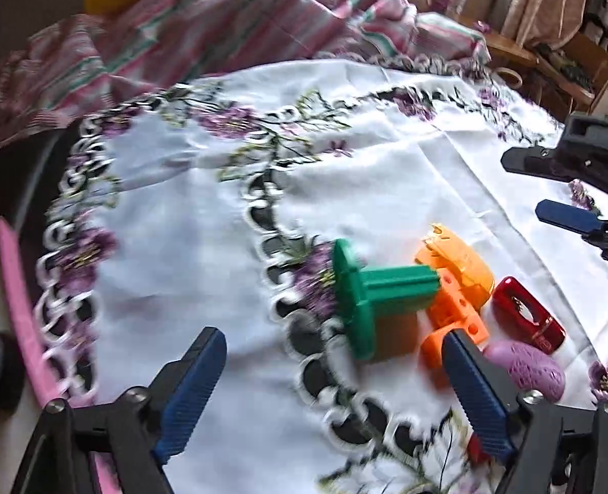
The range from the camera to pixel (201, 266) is 21.2 cm.
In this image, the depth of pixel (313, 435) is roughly 15.4 cm.
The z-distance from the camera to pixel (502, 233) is 25.8 cm.
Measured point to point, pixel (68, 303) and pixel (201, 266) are 11.0 cm apart.
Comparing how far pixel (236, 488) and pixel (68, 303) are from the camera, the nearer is pixel (236, 488).
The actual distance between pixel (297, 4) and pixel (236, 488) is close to 60.1 cm.
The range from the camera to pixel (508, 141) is 36.4 cm.
